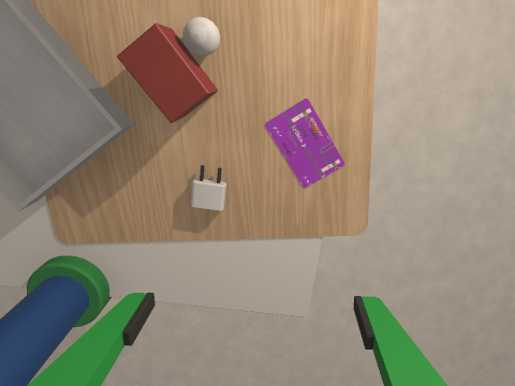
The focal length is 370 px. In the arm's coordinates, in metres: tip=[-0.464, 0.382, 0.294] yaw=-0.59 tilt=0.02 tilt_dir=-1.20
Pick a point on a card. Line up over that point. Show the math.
Card: at (305, 143)
Where the gripper would land: (271, 143)
Error right in the picture ≈ 0.037 m
Error up in the picture ≈ 0.001 m
Picture right, in the arm's axes = (cos(yaw), sin(yaw)) = (cos(-0.59), sin(-0.59)) = (0.831, -0.556)
Picture up, in the arm's axes = (-sin(yaw), cos(yaw)) = (0.556, 0.831)
Move = error right * picture right + error up * picture up = 0.037 * (0.831, -0.556) + 0.001 * (0.556, 0.831) = (0.031, -0.020) m
New position = tip + move = (-0.464, 0.382) + (0.031, -0.020) = (-0.433, 0.362) m
Length of the move = sqrt(0.031^2 + (-0.020)^2) = 0.037 m
Lined up before moving (within 0.02 m)? 0.037 >= 0.02, so no
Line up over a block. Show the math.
Block: at (167, 72)
Where the gripper would land: (271, 143)
Error right in the picture ≈ -0.092 m
Error up in the picture ≈ 0.073 m
Picture right, in the arm's axes = (cos(yaw), sin(yaw)) = (cos(-0.59), sin(-0.59)) = (0.831, -0.556)
Picture up, in the arm's axes = (-sin(yaw), cos(yaw)) = (0.556, 0.831)
Move = error right * picture right + error up * picture up = -0.092 * (0.831, -0.556) + 0.073 * (0.556, 0.831) = (-0.036, 0.112) m
New position = tip + move = (-0.464, 0.382) + (-0.036, 0.112) = (-0.500, 0.494) m
Length of the move = sqrt((-0.036)^2 + 0.112^2) = 0.118 m
Lined up before moving (within 0.02 m)? 0.118 >= 0.02, so no
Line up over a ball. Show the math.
Ball: at (201, 36)
Where the gripper would land: (271, 143)
Error right in the picture ≈ -0.065 m
Error up in the picture ≈ 0.104 m
Picture right, in the arm's axes = (cos(yaw), sin(yaw)) = (cos(-0.59), sin(-0.59)) = (0.831, -0.556)
Picture up, in the arm's axes = (-sin(yaw), cos(yaw)) = (0.556, 0.831)
Move = error right * picture right + error up * picture up = -0.065 * (0.831, -0.556) + 0.104 * (0.556, 0.831) = (0.004, 0.123) m
New position = tip + move = (-0.464, 0.382) + (0.004, 0.123) = (-0.460, 0.505) m
Length of the move = sqrt(0.004^2 + 0.123^2) = 0.123 m
Lined up before moving (within 0.02 m)? 0.123 >= 0.02, so no
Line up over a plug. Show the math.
Plug: at (208, 192)
Where the gripper would land: (271, 143)
Error right in the picture ≈ -0.068 m
Error up in the picture ≈ -0.053 m
Picture right, in the arm's axes = (cos(yaw), sin(yaw)) = (cos(-0.59), sin(-0.59)) = (0.831, -0.556)
Picture up, in the arm's axes = (-sin(yaw), cos(yaw)) = (0.556, 0.831)
Move = error right * picture right + error up * picture up = -0.068 * (0.831, -0.556) + (-0.053) * (0.556, 0.831) = (-0.086, -0.006) m
New position = tip + move = (-0.464, 0.382) + (-0.086, -0.006) = (-0.550, 0.376) m
Length of the move = sqrt((-0.086)^2 + (-0.006)^2) = 0.086 m
Lined up before moving (within 0.02 m)? 0.086 >= 0.02, so no
